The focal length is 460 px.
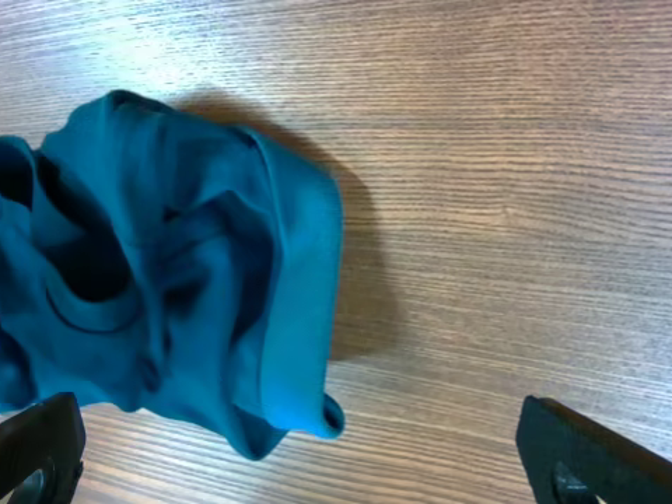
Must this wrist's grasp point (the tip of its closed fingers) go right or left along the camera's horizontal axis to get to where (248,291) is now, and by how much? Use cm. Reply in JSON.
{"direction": "left", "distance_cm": 3.9}

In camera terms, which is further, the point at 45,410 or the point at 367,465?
the point at 367,465

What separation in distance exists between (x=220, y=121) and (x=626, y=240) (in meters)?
0.206

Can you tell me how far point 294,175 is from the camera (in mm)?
209

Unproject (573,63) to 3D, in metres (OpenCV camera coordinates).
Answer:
(0.098, -0.078, 0.192)

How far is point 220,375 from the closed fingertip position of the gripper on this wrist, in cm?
14.3

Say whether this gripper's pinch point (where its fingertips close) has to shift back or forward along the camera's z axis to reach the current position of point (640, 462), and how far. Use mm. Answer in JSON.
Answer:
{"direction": "back", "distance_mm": 27}

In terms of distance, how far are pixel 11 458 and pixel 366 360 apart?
0.212 m

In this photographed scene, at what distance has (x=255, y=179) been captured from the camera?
21.4 centimetres

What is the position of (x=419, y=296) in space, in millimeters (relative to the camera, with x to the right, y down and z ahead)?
(44, 23, 245)

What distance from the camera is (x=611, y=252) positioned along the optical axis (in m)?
0.213

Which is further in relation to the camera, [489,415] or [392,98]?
[489,415]

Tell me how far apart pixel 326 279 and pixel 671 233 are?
151 mm

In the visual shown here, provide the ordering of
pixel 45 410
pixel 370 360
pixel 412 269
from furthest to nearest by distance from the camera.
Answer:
pixel 370 360 > pixel 412 269 > pixel 45 410

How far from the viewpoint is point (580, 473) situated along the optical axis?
3.09 inches

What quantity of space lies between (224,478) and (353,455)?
0.364ft

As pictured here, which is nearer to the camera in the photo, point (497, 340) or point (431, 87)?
point (431, 87)

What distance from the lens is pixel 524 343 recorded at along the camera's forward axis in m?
0.238

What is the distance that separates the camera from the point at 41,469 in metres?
0.077

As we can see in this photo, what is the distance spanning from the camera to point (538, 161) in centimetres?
20.8

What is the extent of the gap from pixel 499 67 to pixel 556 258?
0.300 feet

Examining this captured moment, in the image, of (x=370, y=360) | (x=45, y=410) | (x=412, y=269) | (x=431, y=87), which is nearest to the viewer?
(x=45, y=410)

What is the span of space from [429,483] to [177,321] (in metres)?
0.186

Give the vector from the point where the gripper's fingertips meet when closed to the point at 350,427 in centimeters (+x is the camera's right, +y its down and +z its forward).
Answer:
(1.5, 7.6, 19.3)

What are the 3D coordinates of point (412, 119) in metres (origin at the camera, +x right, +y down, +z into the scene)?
(0.036, -0.062, 0.216)

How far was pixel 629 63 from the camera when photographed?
187 mm

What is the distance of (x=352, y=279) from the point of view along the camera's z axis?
25.2 centimetres
